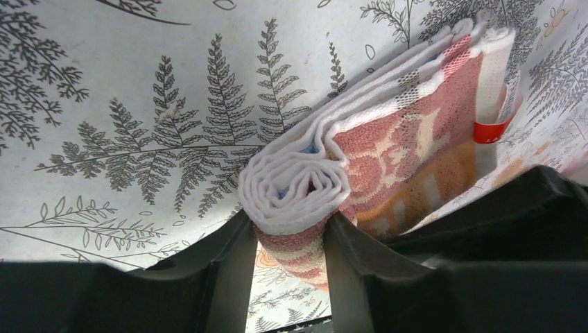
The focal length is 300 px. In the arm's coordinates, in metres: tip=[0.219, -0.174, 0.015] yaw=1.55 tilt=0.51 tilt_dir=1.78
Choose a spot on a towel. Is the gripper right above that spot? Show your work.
Towel: pixel (390, 150)
Where the gripper would land: (290, 208)
Offset right in the picture ≈ 0.059 m
Offset up in the picture ≈ 0.015 m
Picture right, in the arm's axes = (cos(yaw), sin(yaw)) = (cos(1.55), sin(1.55)) = (0.021, 1.000)
Picture up, in the arm's axes = (-sin(yaw), cos(yaw)) = (-1.000, 0.021)
Move = offset right · picture right + offset up · picture up = 0.059 · (0.021, 1.000) + 0.015 · (-1.000, 0.021) = (-0.014, 0.059) m
New position = tip + move = (0.219, -0.174) + (-0.014, 0.059) = (0.205, -0.115) m
Distance to move = √((-0.014)² + 0.059²) = 0.061 m
Lined up (within 0.02 m)? 0.061 ≥ 0.02, so no
